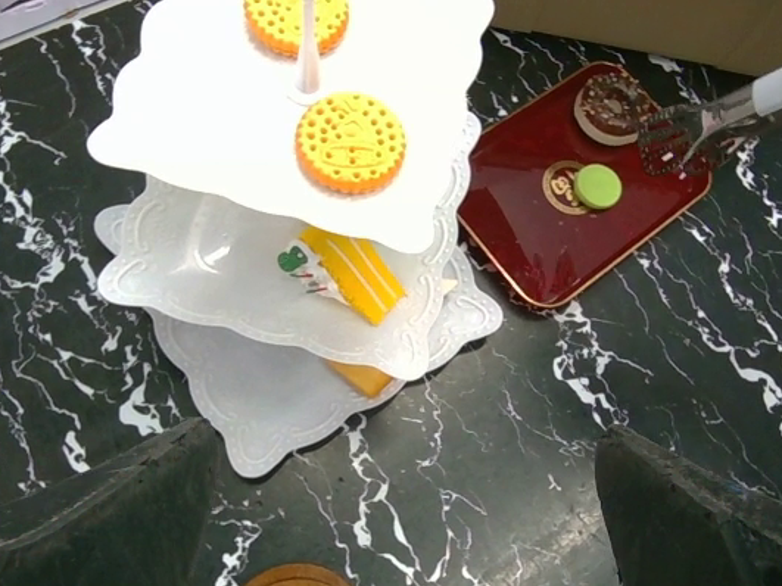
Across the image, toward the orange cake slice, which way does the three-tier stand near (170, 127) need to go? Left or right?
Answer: right
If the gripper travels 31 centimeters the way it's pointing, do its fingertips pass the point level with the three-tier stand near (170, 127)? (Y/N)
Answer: Y
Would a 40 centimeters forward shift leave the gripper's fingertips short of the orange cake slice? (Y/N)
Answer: N
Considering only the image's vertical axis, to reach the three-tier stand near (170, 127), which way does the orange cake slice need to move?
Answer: up
